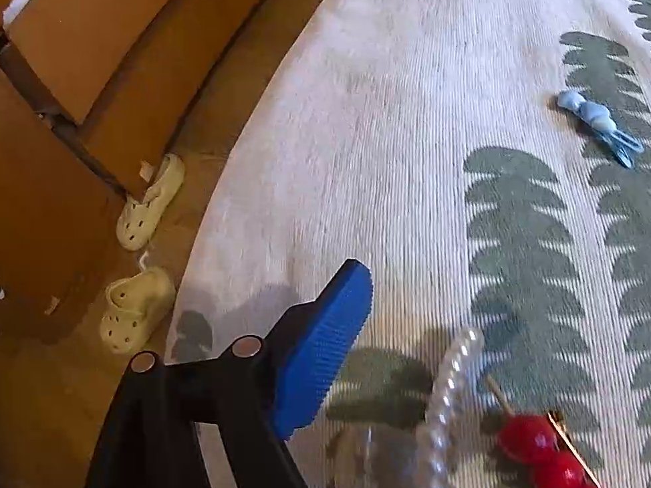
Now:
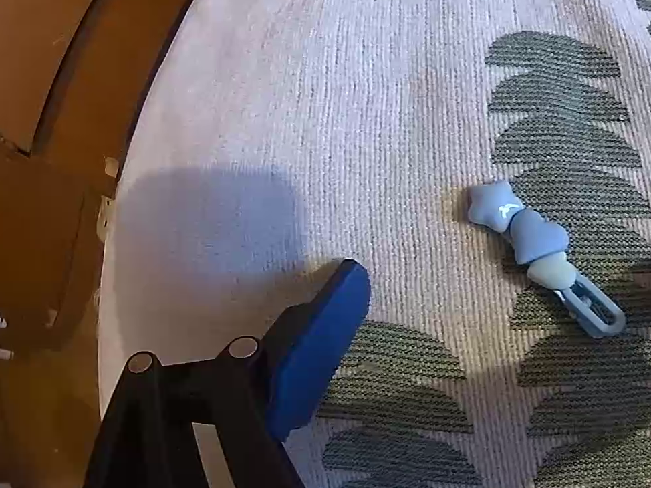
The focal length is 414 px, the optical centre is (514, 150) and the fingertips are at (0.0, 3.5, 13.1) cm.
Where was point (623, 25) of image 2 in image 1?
[629, 32]
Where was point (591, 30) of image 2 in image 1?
[612, 33]
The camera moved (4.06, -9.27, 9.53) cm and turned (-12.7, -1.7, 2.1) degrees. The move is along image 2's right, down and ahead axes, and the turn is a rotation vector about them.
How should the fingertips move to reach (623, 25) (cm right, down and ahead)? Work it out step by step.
Same point in image 1: (629, 32)
Lens distortion: small
Without the rotation = (629, 32) rotated by (12.7, 1.7, -2.1) degrees = (648, -83)
Disparity in y = -83 - 25 = -108 px
Pixels from centre = -83 - 150 = -233 px
Depth = (focal length · move down - pixels from centre · move ahead) / disparity = (414 · (-9.27) - (-233) · 9.53) / (-108) = (-3837.78 - (-2220.49)) / (-108) = -1617.29 / (-108) = 15.0 cm
Right of the camera ≈ 4.2 cm
Down from the camera ≈ -4.8 cm
Offset = (right, down, depth) - fingertips = (4.2, -4.8, 15.0) - (0.0, 3.5, 13.1) = (4.2, -8.3, 1.9) cm
Between the fingers? no
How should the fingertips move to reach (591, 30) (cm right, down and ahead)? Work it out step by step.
Same point in image 1: (612, 33)
Lens distortion: small
Without the rotation = (612, 33) rotated by (12.7, 1.7, -2.1) degrees = (629, -80)
Disparity in y = -80 - 30 = -110 px
Pixels from centre = -80 - 150 = -230 px
Depth = (focal length · move down - pixels from centre · move ahead) / disparity = (414 · (-9.27) - (-230) · 9.53) / (-110) = (-3837.78 - (-2191.9)) / (-110) = -1645.88 / (-110) = 15.0 cm
Right of the camera ≈ 2.9 cm
Down from the camera ≈ -4.5 cm
Offset = (right, down, depth) - fingertips = (2.9, -4.5, 15.0) - (0.0, 3.5, 13.1) = (2.9, -8.0, 1.9) cm
Between the fingers? no
